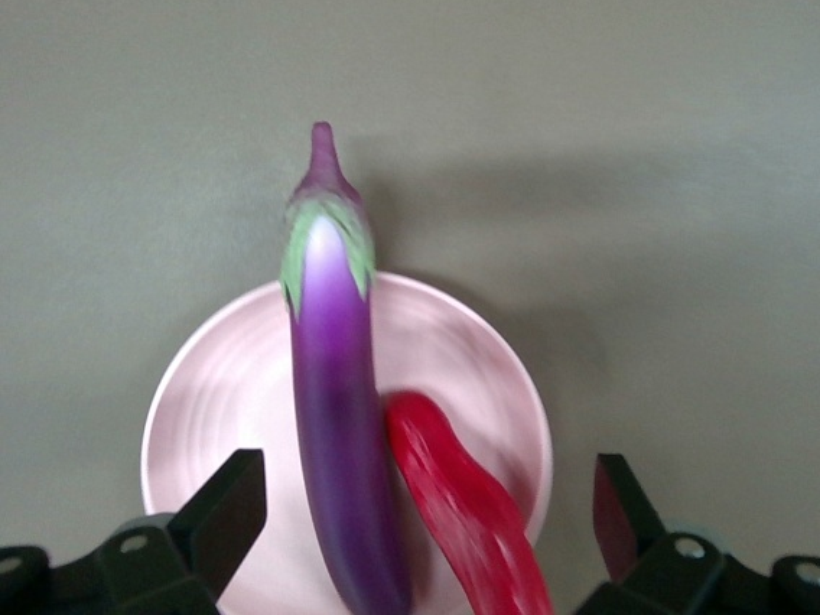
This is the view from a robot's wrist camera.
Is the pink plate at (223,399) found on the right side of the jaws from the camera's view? no
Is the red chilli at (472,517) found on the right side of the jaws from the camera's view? yes
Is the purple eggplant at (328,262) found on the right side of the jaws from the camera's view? no
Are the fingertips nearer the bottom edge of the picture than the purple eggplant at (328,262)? yes
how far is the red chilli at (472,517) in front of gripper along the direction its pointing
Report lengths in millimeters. roughly 84mm
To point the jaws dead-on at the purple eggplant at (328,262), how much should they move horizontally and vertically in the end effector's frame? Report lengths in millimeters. 44mm left, 62mm up
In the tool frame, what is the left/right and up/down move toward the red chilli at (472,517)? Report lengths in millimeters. 13mm right, 55mm down
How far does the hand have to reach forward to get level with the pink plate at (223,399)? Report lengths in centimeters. roughly 12.2cm
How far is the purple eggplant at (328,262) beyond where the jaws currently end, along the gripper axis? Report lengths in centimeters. roughly 6.0cm
